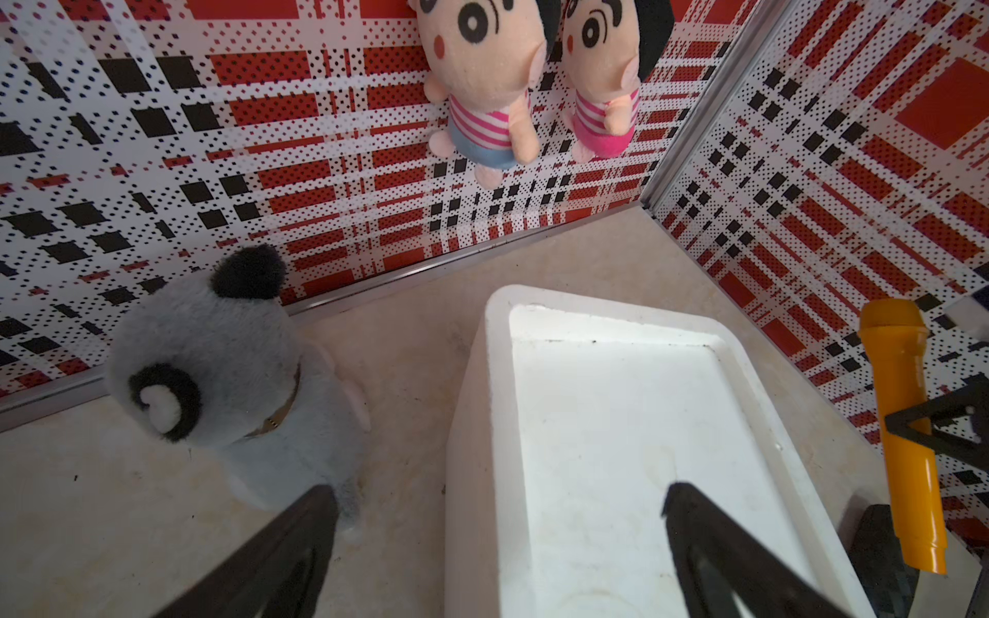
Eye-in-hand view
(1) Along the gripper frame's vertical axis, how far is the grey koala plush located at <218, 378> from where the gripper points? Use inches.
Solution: You'd move 2 inches down.
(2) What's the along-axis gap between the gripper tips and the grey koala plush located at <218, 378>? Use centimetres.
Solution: 11 centimetres or so.
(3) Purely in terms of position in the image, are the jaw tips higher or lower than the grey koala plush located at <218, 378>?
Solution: In the image, the jaw tips appear lower than the grey koala plush located at <218, 378>.
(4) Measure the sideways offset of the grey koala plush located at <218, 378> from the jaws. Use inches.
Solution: Maybe 7 inches to the left.
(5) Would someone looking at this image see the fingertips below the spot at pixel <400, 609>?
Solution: No.
